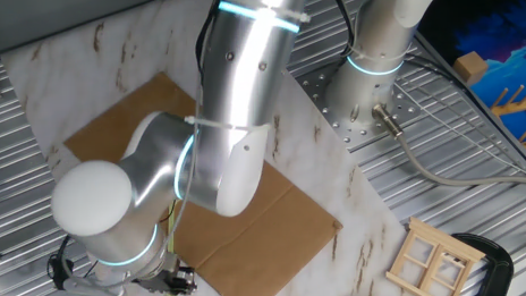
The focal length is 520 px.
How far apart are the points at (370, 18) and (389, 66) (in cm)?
12.2
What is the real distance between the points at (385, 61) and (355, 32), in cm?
8.6
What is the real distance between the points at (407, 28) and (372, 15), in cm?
7.1
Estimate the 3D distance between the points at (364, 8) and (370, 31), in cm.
4.4
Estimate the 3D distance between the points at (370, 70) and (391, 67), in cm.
4.4
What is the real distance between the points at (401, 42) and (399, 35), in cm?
2.5
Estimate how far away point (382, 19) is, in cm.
96.2
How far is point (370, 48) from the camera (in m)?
1.024
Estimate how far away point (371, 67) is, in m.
1.063
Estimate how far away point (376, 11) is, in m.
0.960
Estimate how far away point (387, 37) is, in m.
0.990
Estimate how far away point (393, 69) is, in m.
1.083
